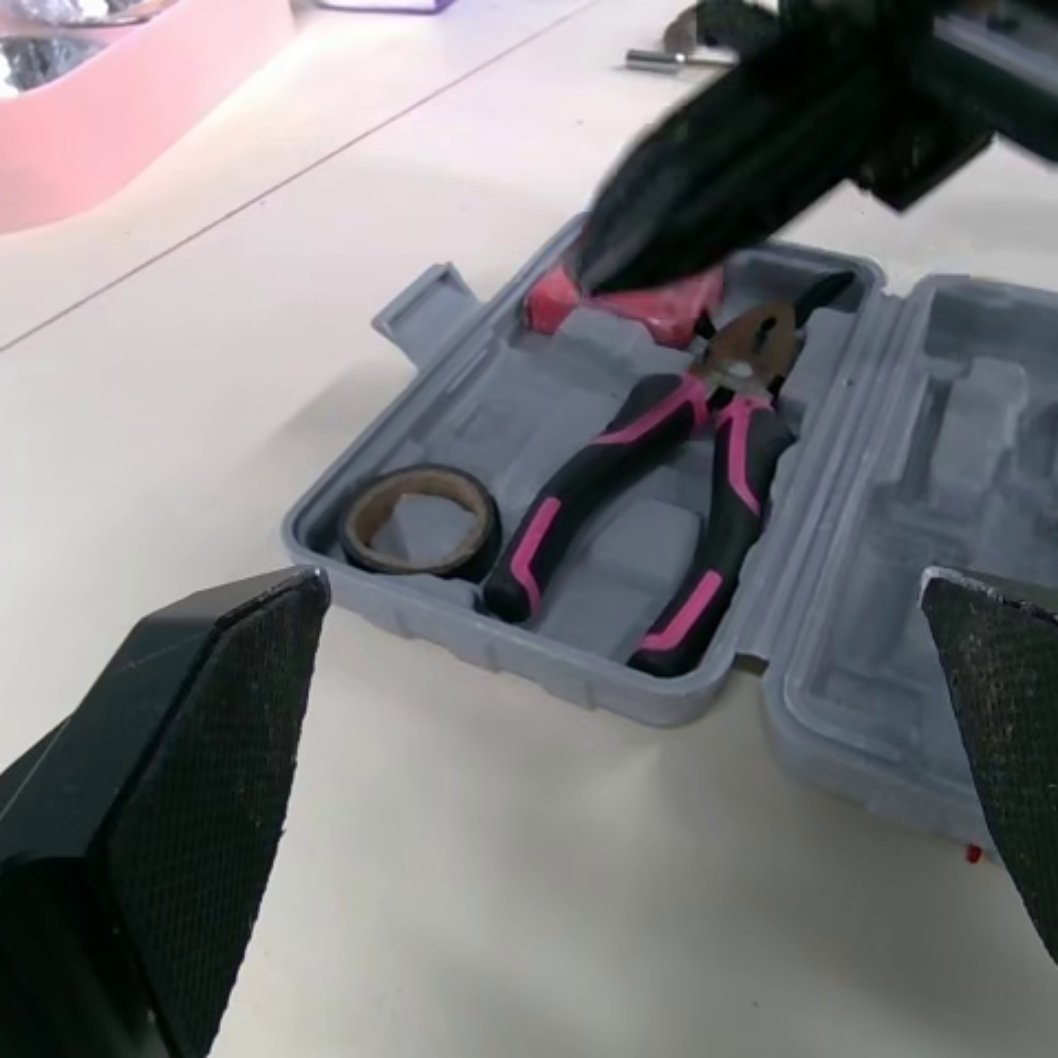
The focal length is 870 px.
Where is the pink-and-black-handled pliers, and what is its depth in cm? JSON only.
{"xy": [739, 373], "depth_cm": 27.3}
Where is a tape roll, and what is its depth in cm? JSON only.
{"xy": [366, 516], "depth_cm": 24.0}
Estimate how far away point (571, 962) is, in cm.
16.6
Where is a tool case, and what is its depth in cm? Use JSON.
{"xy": [940, 406], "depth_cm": 26.2}
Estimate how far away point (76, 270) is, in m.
0.38
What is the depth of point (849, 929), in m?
0.17
